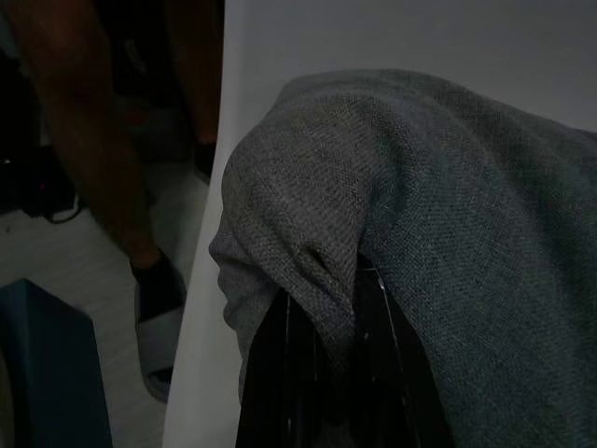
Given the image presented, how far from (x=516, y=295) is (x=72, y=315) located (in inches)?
30.63

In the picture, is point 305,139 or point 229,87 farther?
point 229,87

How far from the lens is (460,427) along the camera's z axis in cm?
8.7

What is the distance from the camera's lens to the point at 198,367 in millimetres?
251

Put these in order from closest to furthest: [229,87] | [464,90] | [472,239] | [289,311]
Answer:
[289,311] < [472,239] < [464,90] < [229,87]

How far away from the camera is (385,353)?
0.231 feet

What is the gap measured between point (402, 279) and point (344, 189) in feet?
0.10

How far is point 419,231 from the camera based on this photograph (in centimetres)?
10.3

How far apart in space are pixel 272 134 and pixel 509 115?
0.09m

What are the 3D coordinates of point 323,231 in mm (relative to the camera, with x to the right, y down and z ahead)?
(4, 2, 80)

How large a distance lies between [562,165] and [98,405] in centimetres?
75.3

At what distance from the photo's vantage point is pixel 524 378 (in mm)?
93

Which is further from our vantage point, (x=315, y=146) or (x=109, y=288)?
(x=109, y=288)

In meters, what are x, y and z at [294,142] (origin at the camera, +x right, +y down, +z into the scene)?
(-0.002, -0.020, 0.098)

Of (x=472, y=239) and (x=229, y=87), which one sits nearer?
(x=472, y=239)

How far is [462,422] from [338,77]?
12.3 centimetres

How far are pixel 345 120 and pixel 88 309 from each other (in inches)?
32.30

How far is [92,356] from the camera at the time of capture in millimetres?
700

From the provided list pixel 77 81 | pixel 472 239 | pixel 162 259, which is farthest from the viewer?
pixel 162 259

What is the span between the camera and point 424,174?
0.11 m

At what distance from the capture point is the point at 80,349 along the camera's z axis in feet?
2.21

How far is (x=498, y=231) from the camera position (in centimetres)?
11.0

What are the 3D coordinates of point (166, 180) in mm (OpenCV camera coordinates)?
(-328, -101, 920)
